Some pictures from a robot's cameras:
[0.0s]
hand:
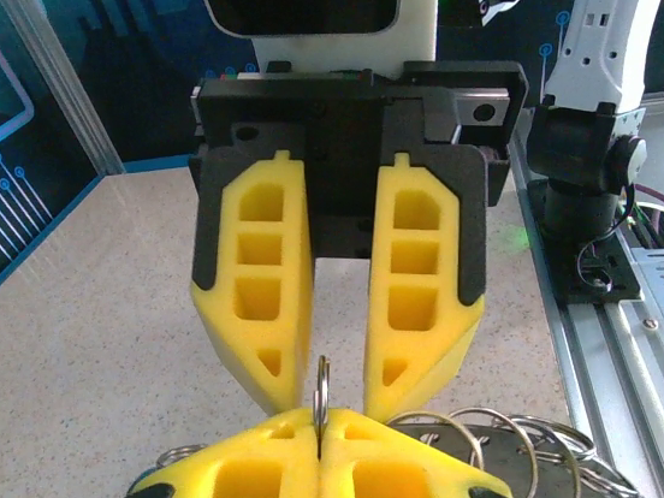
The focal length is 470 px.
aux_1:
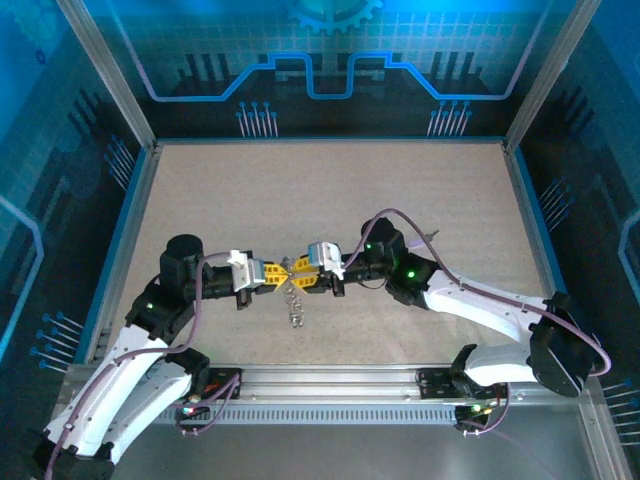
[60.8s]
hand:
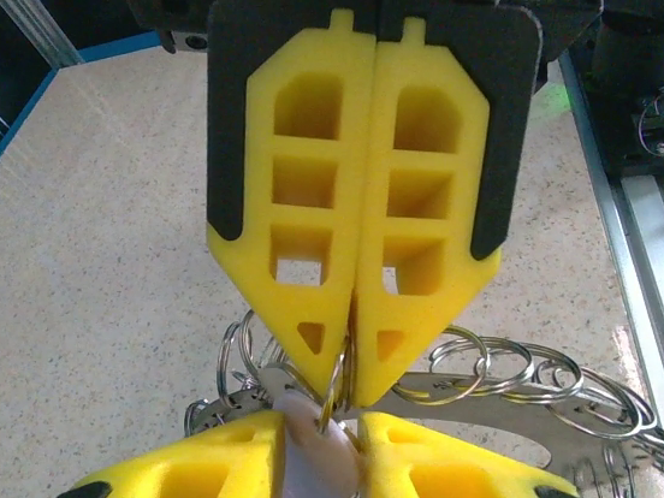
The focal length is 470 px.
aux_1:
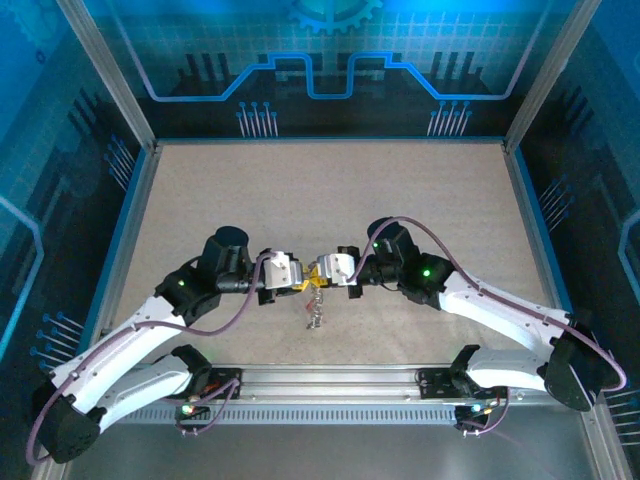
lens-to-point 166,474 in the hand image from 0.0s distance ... 0.06 m
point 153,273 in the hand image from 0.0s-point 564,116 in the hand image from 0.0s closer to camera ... point 564,116 in the hand image from 0.0s
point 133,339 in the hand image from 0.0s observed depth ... 0.51 m
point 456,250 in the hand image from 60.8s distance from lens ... 0.08 m
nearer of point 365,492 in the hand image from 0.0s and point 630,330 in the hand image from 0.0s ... point 365,492 in the hand image from 0.0s
